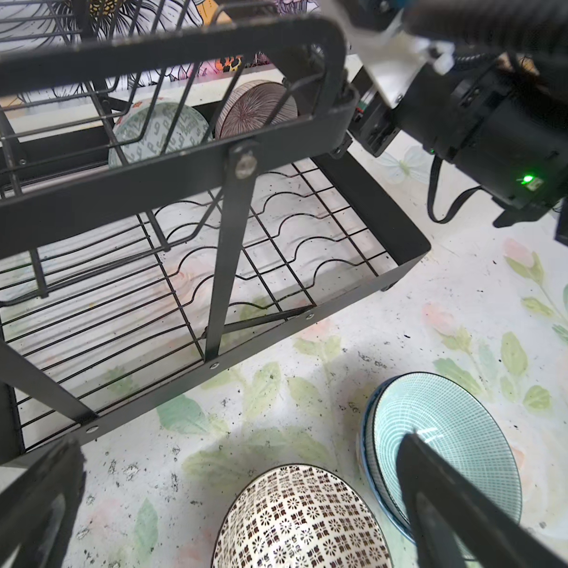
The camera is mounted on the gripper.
From where the picture was taken, the dish rack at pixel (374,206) is about 15.0 inches away.
For alignment with the dish rack, the direction of travel is right.
